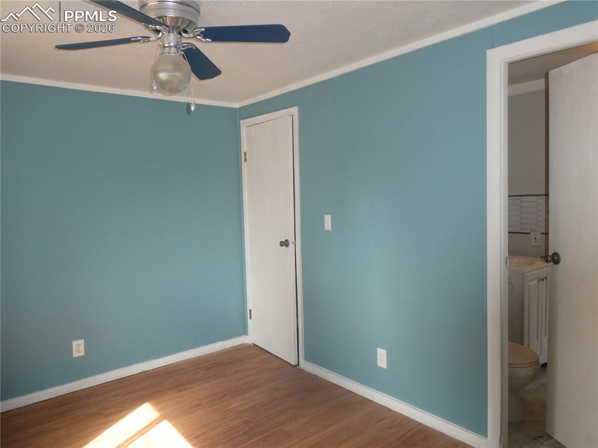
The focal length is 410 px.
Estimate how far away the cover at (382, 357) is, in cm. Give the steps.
Opposite edges: (381, 348), (381, 368)
True size: about 12.6 cm
Size in the image = 368 - 348 = 20 px
Depth = focal length * true size / size in the image = 410 * 12.6 / 20 = 258.3 cm
